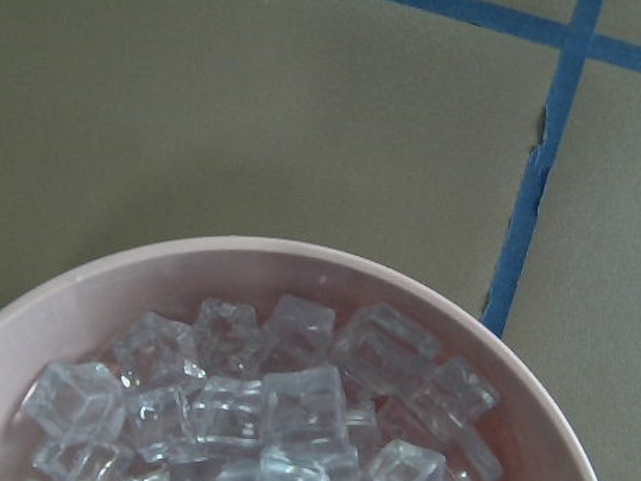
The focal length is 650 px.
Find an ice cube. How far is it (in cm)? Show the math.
Location: (74, 400)
Endpoints: (24, 401), (122, 401)
Size in pixels = 122 - 24 = 98 px
True size ≈ 3.0 cm
Depth = focal length · true size / size in pixels = 650 · 3.0 / 98 = 19.9 cm
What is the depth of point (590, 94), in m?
0.260
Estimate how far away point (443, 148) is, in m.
0.261
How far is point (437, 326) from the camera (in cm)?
17.8
